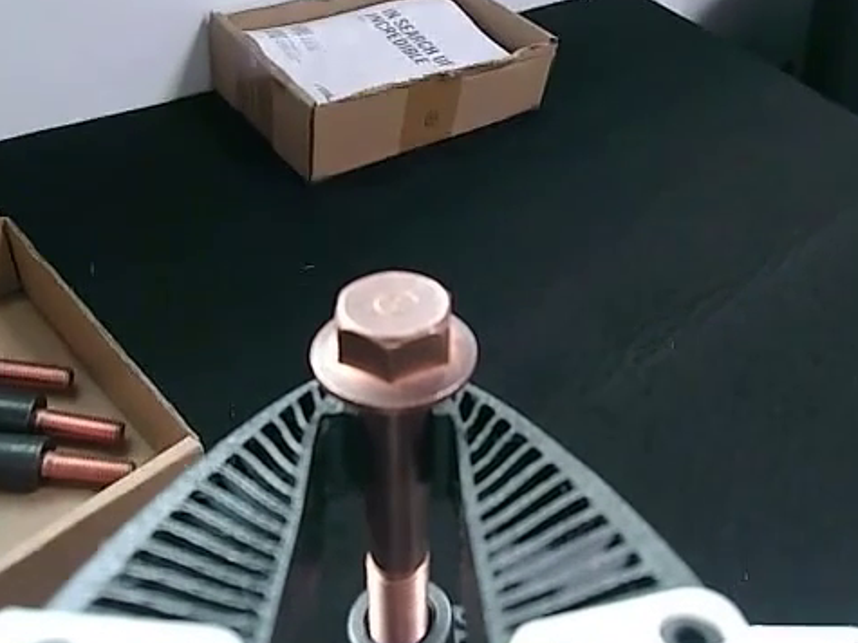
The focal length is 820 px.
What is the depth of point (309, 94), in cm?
50.7
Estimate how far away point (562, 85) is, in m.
0.69
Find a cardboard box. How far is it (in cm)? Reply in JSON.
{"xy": [335, 136], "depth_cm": 51.3}
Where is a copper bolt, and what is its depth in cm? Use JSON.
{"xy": [394, 351], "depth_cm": 11.4}
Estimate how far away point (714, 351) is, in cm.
47.9
